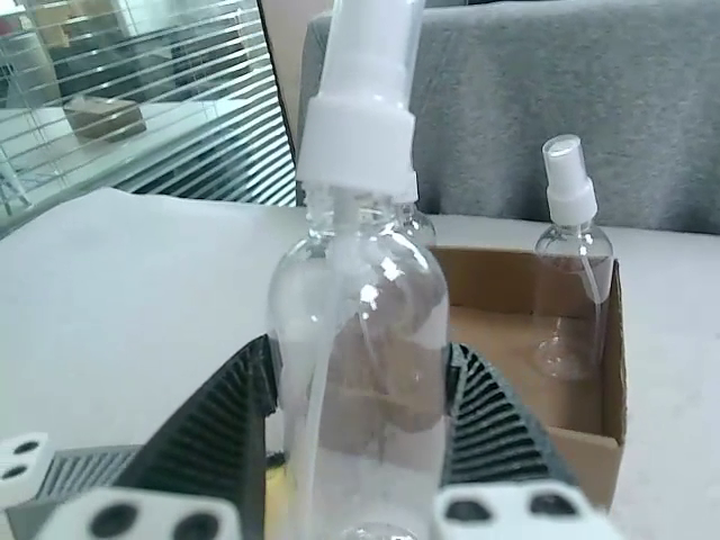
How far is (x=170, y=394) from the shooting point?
0.361 metres

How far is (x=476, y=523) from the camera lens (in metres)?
0.073

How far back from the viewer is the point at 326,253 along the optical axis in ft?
0.351

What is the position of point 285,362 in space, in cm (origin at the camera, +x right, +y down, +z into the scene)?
(-2.0, 2.1, 11.7)

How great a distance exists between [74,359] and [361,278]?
1.213 feet

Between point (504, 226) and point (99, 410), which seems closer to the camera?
point (99, 410)

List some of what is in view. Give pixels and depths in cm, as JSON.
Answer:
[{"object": "bottle", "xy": [360, 339], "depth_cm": 11.1}]

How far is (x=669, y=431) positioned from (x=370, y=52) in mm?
290

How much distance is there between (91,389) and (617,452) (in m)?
0.339

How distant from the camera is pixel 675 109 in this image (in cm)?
42.4

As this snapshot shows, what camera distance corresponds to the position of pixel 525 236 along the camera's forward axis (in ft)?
1.615

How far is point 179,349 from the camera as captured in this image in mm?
402

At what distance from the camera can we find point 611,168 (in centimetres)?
46.2

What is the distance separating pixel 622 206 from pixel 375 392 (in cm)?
43.5

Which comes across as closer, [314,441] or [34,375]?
[314,441]

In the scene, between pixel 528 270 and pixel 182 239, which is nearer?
pixel 528 270

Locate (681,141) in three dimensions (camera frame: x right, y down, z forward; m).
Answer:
(0.263, -0.111, 0.435)

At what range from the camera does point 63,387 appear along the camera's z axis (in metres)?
0.366
